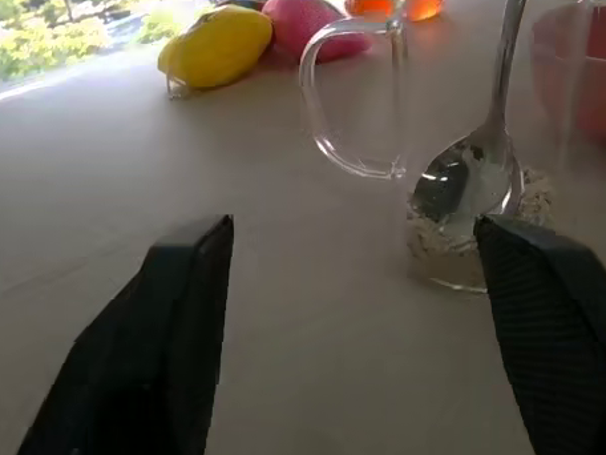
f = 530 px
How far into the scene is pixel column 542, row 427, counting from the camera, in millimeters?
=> around 76 millimeters
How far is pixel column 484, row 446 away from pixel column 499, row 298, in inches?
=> around 1.5 inches
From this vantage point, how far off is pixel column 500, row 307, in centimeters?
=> around 9.0 centimeters
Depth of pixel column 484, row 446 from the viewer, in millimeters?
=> around 109 millimeters
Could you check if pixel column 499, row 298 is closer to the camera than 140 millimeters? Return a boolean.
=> true
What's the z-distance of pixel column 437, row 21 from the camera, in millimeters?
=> around 115 millimeters
